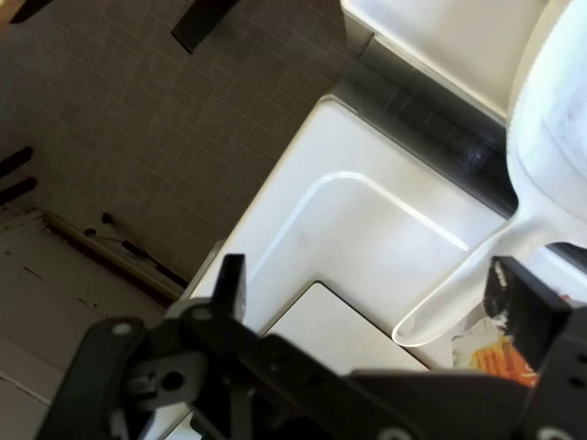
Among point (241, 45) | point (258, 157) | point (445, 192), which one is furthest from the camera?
point (258, 157)

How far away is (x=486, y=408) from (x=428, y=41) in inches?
12.74

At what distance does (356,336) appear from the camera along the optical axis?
438 millimetres

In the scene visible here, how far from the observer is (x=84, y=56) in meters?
1.328

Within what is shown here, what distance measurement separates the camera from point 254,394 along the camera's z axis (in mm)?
93

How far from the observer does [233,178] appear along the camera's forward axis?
1382mm

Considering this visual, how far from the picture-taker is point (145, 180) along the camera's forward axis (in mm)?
1423

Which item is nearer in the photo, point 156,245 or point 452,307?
point 452,307

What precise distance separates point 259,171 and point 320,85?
30.9 cm

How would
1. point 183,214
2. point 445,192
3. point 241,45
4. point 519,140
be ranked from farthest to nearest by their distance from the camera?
point 183,214 → point 241,45 → point 445,192 → point 519,140

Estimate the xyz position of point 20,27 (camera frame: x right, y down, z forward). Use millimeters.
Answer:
(-824, -580, 1332)

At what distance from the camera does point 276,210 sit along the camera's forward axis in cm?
40.9

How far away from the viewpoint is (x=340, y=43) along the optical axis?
4.018 ft

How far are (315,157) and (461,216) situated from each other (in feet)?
0.443

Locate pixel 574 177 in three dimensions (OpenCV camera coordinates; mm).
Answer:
(197, -30, 323)

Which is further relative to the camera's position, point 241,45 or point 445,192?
point 241,45

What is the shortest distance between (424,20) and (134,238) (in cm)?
133.0

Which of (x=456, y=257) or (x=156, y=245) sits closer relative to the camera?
(x=456, y=257)

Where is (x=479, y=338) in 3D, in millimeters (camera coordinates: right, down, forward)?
(157, 100, 384)

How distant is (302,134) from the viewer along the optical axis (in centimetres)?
38.4

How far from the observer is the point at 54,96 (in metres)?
1.378

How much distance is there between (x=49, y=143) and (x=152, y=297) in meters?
0.613

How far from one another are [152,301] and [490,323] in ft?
4.385
